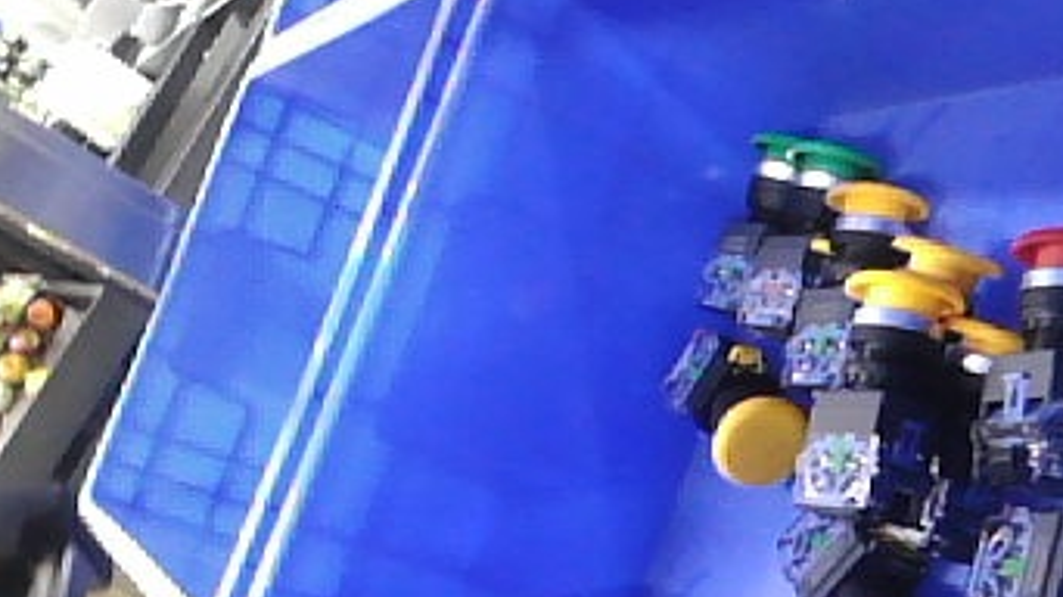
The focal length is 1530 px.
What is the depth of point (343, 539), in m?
0.595
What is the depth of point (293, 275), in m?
1.017
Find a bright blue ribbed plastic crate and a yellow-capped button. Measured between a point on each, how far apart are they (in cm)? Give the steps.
Bright blue ribbed plastic crate: pixel (321, 138), depth ≈ 101.4 cm
Yellow-capped button: pixel (756, 446), depth ≈ 58.3 cm
Offset across the image ≈ 31.4 cm
Depth offset = 101.4 - 58.3 = 43.1 cm
Straight-line distance = √(offset across the image² + depth offset²) = √(31.4² + 43.1²) = 53.3 cm
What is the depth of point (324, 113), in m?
1.004
